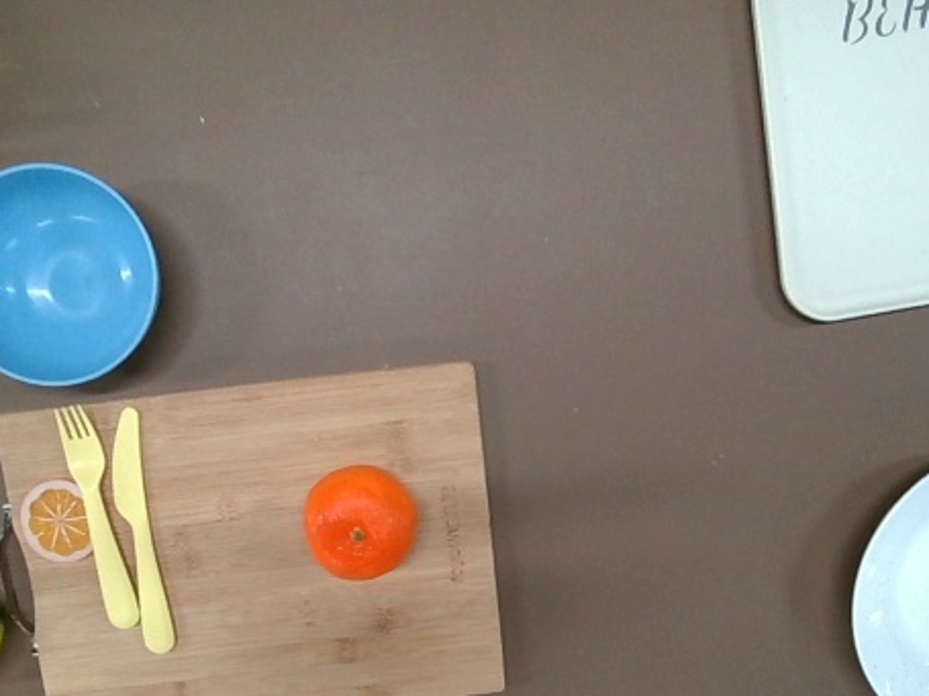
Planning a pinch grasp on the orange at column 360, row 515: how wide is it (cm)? 7.1cm.
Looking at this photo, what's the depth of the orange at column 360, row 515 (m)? 0.489m.
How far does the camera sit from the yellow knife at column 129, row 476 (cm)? 53.8cm.
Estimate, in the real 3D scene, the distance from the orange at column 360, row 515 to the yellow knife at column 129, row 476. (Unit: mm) 169mm.
